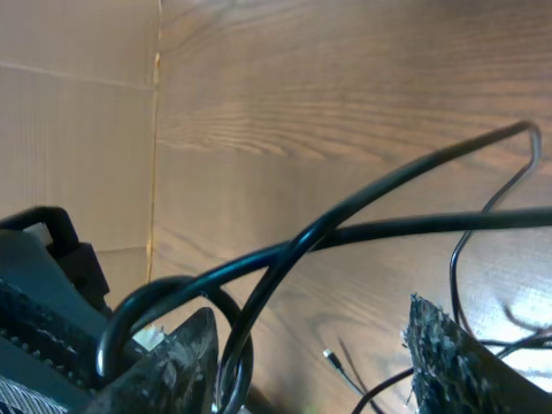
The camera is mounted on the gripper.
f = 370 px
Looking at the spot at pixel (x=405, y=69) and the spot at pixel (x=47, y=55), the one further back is the spot at pixel (x=47, y=55).
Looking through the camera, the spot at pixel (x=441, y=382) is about 7.7 cm away.
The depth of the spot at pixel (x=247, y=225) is 60.2 cm.
